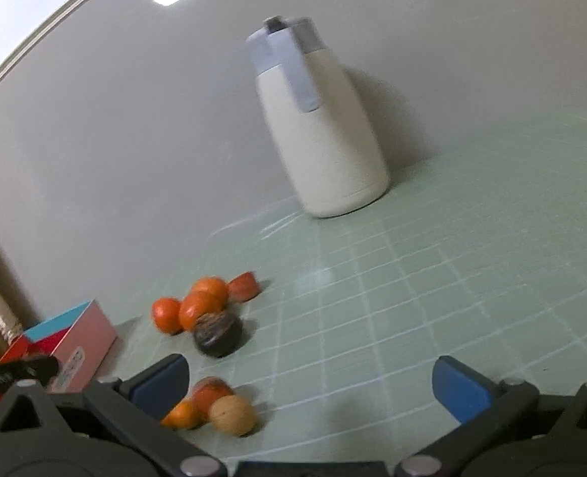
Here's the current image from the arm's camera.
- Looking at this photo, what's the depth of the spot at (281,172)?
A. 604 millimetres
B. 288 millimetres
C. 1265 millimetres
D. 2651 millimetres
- A.
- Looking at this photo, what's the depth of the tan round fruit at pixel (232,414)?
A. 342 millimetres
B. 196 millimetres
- B.
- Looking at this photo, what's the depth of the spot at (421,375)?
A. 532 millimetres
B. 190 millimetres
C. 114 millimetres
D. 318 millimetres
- B.
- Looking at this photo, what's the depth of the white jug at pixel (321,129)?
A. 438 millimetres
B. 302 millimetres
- A.
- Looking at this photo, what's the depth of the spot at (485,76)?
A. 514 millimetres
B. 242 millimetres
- A.
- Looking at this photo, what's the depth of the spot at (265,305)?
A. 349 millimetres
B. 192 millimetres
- A.
